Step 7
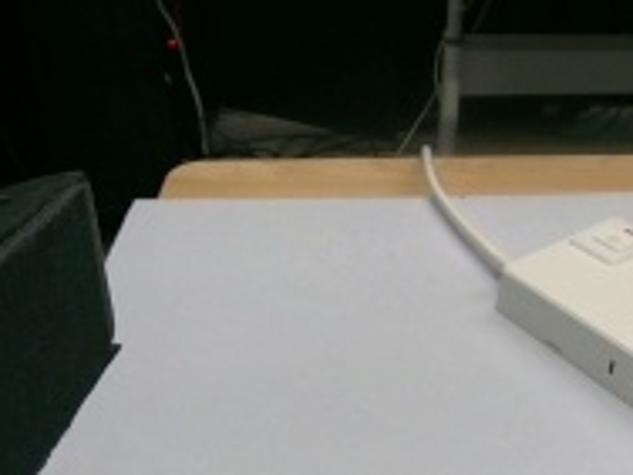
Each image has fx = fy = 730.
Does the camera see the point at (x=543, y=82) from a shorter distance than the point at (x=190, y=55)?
yes
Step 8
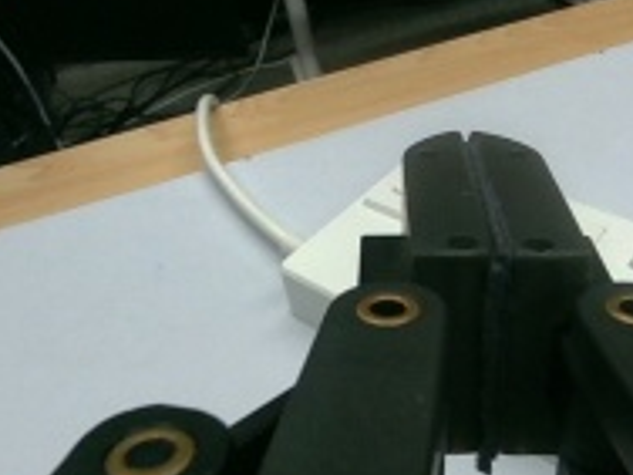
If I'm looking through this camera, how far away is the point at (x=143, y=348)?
0.29m
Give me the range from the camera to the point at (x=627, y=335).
0.07m
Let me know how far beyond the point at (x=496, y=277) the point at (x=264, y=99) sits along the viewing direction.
0.38m
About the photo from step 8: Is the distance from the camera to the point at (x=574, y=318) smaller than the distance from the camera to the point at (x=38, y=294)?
yes
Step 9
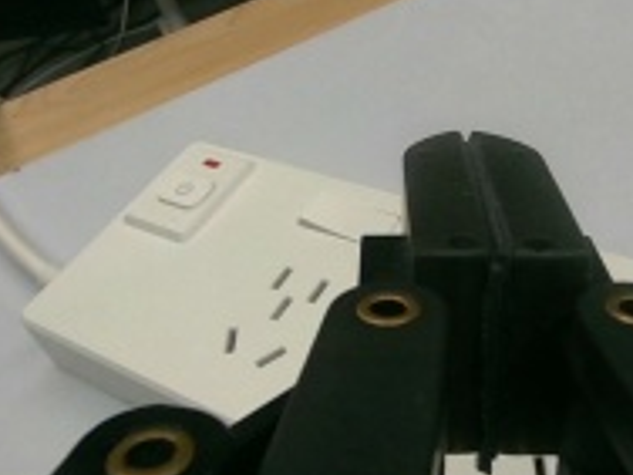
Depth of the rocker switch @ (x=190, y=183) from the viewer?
0.25m
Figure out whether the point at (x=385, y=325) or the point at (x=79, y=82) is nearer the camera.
the point at (x=385, y=325)
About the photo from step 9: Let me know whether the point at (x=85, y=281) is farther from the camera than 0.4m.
no
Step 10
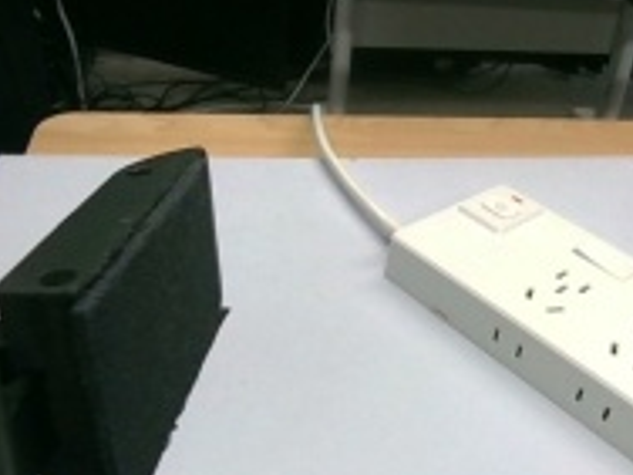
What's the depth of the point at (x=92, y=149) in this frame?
0.49m
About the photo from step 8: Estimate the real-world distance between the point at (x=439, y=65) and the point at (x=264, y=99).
0.11m
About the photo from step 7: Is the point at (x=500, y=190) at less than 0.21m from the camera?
no
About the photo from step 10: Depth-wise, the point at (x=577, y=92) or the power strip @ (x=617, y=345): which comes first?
the power strip @ (x=617, y=345)
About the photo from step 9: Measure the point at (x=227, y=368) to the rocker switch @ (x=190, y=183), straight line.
0.08m
